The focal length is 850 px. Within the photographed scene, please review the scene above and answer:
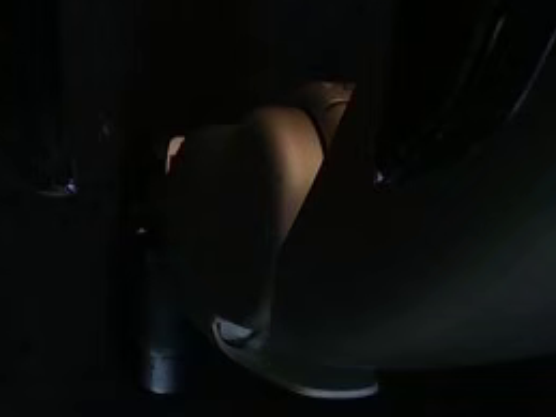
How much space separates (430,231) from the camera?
170 mm

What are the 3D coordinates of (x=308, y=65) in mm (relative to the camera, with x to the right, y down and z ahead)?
(20, -103, 635)

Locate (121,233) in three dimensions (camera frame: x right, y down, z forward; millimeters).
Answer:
(-112, 18, 598)

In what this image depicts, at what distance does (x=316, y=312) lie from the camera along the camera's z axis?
221 mm

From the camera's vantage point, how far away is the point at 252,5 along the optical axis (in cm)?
63.6

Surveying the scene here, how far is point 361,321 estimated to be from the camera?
8.08 inches

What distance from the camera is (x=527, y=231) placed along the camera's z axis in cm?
15.4

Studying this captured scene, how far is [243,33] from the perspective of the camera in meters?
0.632

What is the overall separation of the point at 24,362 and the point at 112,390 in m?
0.065

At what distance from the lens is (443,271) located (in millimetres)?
173

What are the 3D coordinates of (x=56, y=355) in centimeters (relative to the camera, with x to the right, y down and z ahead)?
(-15.4, 10.3, 57.5)

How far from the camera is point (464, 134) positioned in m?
0.094

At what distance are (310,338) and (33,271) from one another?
0.397 m

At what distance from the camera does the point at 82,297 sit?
0.585m
